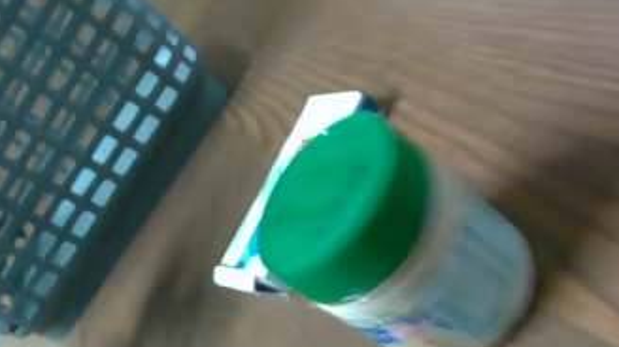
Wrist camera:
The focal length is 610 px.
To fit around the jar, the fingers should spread 0.062 metres.
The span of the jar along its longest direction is 0.098 metres.
